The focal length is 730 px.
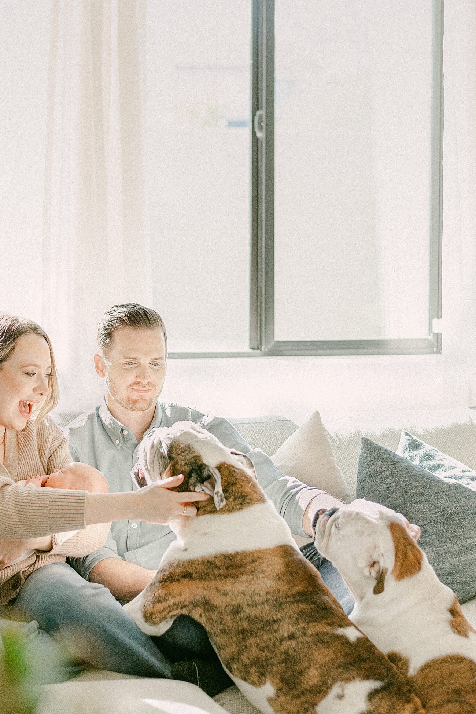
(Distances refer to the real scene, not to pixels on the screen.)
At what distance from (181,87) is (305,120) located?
63cm

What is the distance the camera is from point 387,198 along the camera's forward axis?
3.69 m

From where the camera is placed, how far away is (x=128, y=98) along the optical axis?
10.3 ft

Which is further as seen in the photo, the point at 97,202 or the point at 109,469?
the point at 97,202

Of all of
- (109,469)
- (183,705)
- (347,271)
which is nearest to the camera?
(183,705)

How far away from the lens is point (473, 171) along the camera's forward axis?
3454 millimetres

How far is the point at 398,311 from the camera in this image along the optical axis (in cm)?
373

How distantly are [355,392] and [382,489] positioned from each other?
1.21 metres

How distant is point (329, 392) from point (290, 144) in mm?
1236

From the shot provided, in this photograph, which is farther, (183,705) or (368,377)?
(368,377)

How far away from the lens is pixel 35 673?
469 mm

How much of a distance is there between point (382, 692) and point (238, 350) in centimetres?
227

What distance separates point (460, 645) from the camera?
1588 millimetres

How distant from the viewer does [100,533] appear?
2.08 meters

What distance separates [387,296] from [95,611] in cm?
247

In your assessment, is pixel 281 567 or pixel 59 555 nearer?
pixel 281 567

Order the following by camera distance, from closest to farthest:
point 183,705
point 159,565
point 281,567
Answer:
point 183,705 → point 281,567 → point 159,565

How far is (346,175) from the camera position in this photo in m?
3.71

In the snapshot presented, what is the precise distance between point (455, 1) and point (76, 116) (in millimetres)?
1844

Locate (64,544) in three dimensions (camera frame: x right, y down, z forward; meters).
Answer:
(-0.48, 0.52, 2.01)

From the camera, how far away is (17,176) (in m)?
3.17

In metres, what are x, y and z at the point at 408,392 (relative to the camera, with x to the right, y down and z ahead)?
(0.83, 0.17, 3.61)

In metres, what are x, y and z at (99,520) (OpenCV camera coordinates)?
(-0.34, 0.40, 1.79)
